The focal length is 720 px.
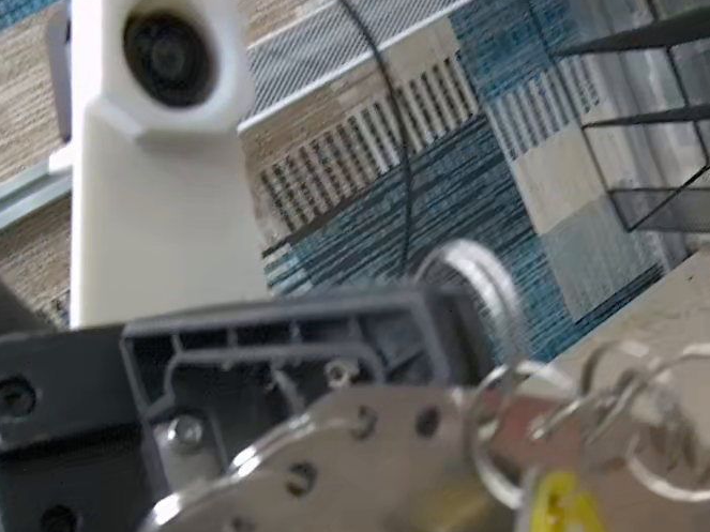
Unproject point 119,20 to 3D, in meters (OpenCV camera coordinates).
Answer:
(-0.048, -0.046, 0.167)

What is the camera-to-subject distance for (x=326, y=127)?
0.76 metres

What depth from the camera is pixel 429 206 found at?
2.598ft

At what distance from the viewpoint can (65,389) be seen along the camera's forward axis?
0.14m

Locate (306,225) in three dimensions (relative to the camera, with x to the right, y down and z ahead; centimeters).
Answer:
(-4.5, -3.3, 75.8)

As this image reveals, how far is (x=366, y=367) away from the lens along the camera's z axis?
10.7 centimetres

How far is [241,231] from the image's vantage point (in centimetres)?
17.9

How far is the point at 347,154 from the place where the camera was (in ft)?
2.51

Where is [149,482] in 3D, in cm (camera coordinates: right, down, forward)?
(-4.1, 4.1, 14.5)

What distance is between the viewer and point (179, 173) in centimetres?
17.4

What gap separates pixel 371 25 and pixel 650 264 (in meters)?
0.42

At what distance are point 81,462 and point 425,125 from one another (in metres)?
0.68

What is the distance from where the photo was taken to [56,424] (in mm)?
139

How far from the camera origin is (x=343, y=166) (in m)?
0.77

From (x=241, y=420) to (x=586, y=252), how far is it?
770mm
